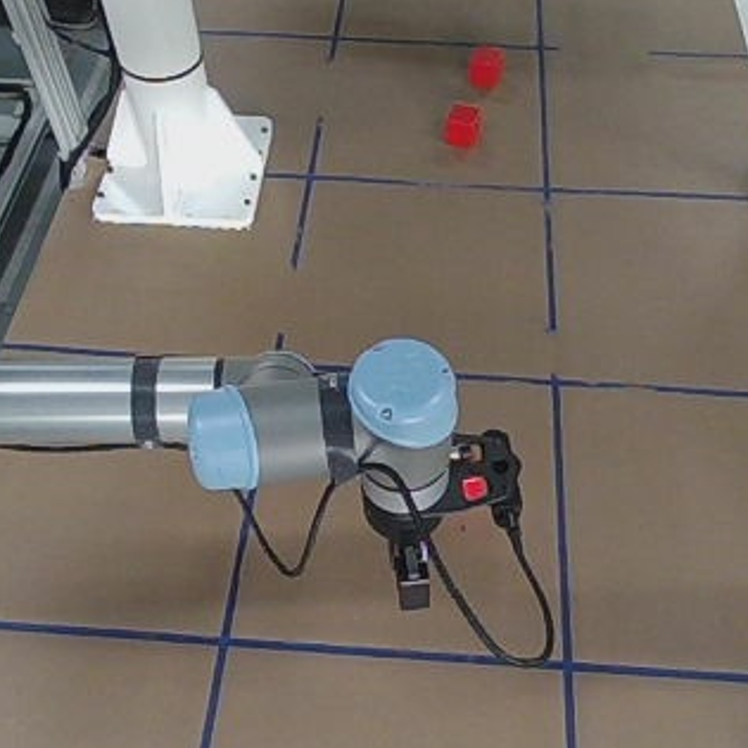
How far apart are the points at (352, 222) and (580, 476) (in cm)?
56.8
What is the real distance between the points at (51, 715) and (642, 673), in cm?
66.9
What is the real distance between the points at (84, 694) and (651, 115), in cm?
131.8
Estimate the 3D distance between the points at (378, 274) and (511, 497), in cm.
68.3
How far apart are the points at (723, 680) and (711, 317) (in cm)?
55.0
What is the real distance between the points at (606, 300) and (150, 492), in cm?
72.0
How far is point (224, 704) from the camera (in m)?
0.981
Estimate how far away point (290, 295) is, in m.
1.337
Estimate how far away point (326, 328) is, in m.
1.296
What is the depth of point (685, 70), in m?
1.655
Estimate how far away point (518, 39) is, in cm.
171.7
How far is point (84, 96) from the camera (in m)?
1.401
